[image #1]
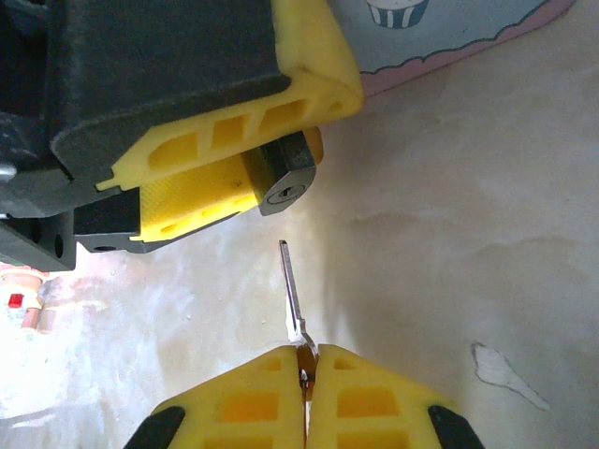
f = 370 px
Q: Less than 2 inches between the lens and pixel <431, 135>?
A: No
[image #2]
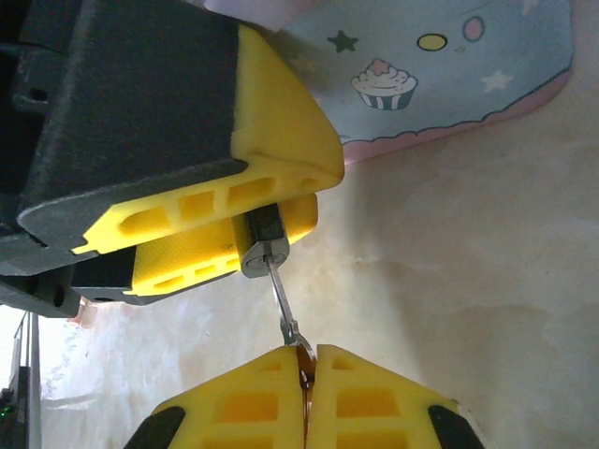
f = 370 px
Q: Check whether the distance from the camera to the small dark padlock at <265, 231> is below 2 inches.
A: No
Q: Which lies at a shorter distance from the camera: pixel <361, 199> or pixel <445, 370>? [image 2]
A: pixel <445, 370>
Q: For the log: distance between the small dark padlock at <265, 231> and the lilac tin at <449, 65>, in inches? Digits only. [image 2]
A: 2.4
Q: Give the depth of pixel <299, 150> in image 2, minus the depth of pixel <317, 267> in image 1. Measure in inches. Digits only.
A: -1.5
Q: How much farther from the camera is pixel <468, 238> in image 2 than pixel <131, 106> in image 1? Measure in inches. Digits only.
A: 1.7
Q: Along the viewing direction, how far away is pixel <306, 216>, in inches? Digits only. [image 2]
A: 4.3
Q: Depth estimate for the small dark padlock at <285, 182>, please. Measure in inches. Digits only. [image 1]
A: 3.7
